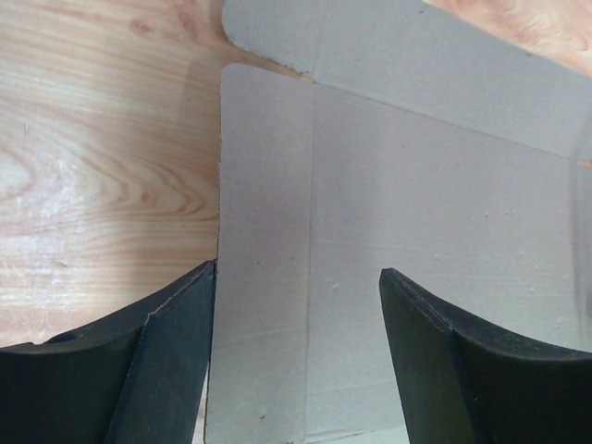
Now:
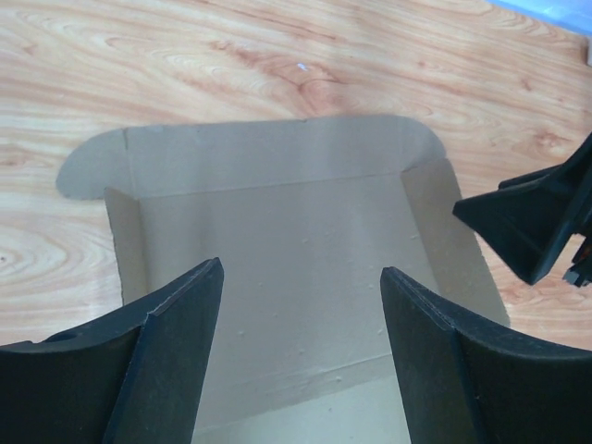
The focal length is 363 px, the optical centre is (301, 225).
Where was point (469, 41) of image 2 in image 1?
out of view
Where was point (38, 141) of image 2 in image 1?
out of view
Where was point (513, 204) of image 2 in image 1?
moved
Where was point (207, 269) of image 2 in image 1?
on the gripper
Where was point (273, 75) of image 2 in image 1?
out of view
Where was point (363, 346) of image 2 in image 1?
hidden
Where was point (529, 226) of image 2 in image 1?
out of view
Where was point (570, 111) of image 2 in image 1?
out of view
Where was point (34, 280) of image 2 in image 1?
out of view
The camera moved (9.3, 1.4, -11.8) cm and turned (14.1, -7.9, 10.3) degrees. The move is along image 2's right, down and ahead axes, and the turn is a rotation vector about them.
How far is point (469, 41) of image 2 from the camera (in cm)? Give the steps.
Match in image 1: out of view, so can't triangulate
Depth ≈ 41.2 cm
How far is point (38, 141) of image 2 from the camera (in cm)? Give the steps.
Match in image 1: out of view, so can't triangulate
Depth ≈ 27.8 cm
